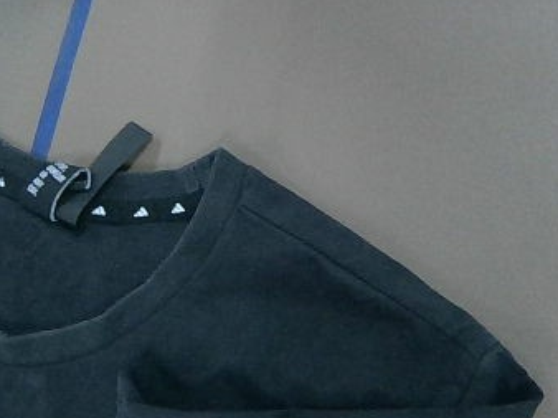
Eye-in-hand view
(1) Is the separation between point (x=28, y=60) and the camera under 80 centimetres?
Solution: yes
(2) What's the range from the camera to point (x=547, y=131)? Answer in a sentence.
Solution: The camera depth at point (x=547, y=131) is 31.8 centimetres.
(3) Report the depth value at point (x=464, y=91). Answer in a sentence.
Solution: Measured from the camera, point (x=464, y=91) is 33.0 centimetres away.
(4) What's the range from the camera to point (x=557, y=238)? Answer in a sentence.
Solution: The range from the camera to point (x=557, y=238) is 31.1 centimetres.
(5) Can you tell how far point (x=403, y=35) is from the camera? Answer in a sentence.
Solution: Point (x=403, y=35) is at a depth of 34.1 centimetres.
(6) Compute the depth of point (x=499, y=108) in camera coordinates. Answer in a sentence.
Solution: The estimated depth of point (x=499, y=108) from the camera is 32.5 centimetres.
